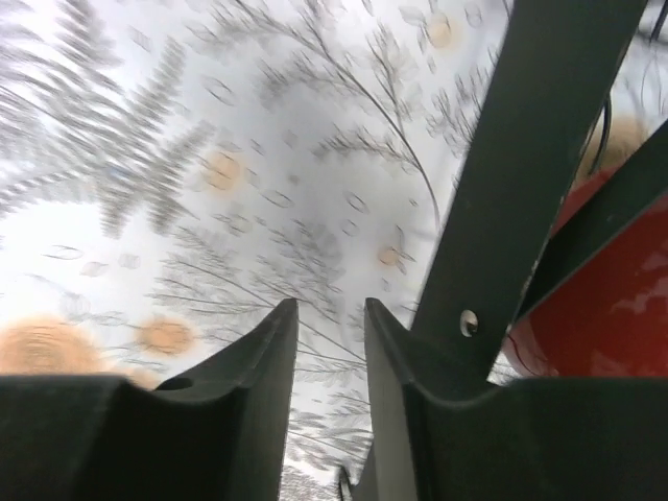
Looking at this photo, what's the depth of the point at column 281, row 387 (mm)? 96
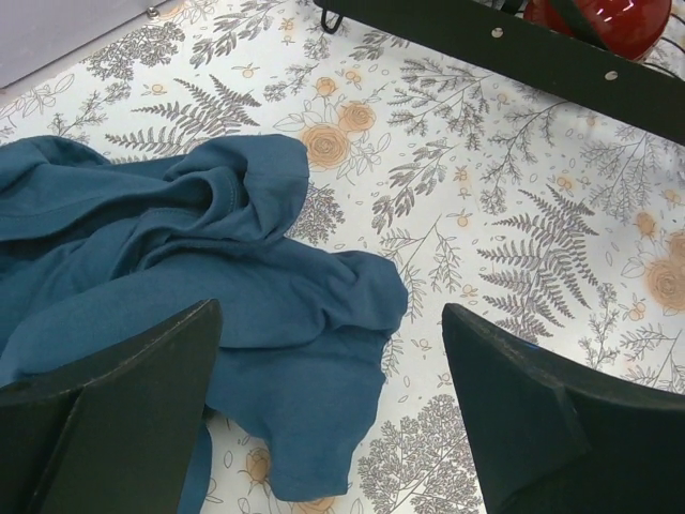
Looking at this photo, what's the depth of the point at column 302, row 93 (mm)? 351
